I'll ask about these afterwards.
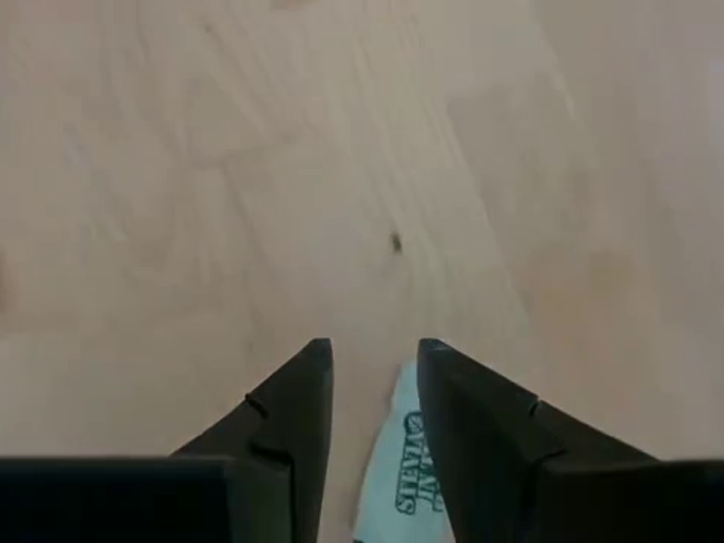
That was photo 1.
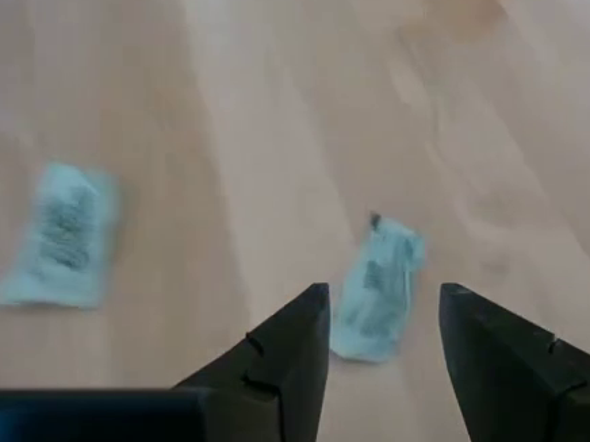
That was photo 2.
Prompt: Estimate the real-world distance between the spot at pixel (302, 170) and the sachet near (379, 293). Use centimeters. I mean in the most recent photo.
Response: About 6.4 centimeters

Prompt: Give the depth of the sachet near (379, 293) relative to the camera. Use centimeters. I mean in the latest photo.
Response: About 16.3 centimeters

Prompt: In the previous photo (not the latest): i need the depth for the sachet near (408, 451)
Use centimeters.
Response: About 15.8 centimeters

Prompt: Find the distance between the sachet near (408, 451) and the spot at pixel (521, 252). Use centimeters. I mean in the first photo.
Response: About 7.7 centimeters

